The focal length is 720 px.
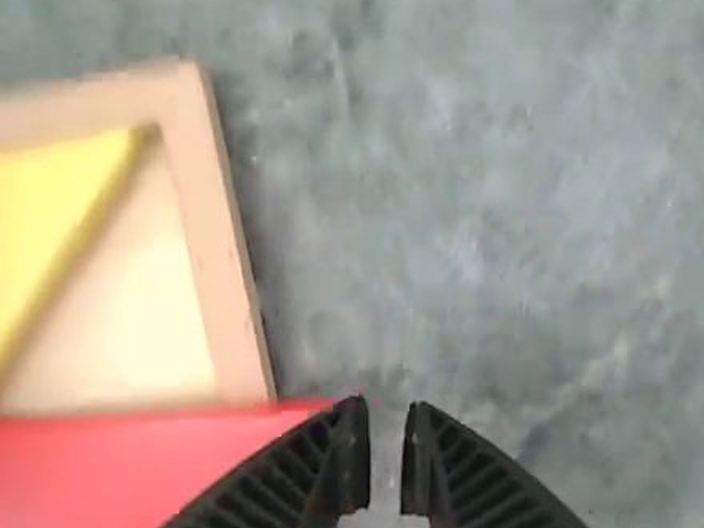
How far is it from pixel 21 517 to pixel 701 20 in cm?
17.1

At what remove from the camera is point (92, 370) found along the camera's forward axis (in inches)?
6.14

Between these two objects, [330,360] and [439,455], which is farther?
[330,360]

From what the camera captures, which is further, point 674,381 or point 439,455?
point 674,381

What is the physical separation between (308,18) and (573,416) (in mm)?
100

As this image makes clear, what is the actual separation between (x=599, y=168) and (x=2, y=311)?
4.85 inches

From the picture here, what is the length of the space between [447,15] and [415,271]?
0.052 m

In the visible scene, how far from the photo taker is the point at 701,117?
5.78 inches

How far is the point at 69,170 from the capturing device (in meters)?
0.147

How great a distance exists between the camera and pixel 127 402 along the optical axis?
6.14 inches

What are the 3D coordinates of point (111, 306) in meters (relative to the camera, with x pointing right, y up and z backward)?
(-0.049, -0.009, -0.155)

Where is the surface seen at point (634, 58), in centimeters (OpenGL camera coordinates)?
(5.8, 4.2, -14.7)

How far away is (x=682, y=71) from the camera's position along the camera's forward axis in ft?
0.480

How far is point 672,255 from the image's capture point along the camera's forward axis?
0.489ft

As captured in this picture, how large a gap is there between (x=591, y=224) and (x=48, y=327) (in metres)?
0.115

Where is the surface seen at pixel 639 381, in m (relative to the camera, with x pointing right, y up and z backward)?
(0.063, -0.026, -0.151)

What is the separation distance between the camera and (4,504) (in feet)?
0.496

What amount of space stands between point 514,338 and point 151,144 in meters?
0.085

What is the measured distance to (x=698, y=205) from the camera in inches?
5.83

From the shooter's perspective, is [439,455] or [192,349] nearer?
[439,455]

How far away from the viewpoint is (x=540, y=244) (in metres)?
0.151
